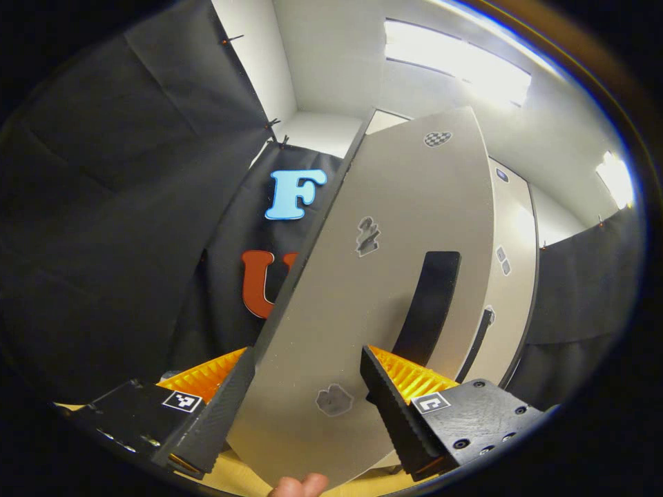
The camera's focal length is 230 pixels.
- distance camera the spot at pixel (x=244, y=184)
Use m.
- 1.065 metres.
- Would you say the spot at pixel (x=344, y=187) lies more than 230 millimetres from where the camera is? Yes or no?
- Yes.
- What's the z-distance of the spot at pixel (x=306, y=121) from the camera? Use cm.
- 216.3 centimetres.
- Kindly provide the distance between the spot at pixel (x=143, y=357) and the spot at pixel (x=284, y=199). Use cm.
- 103.4 centimetres.
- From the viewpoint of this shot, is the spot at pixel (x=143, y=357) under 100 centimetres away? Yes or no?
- Yes.
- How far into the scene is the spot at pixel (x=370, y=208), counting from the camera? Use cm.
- 30.0 centimetres.
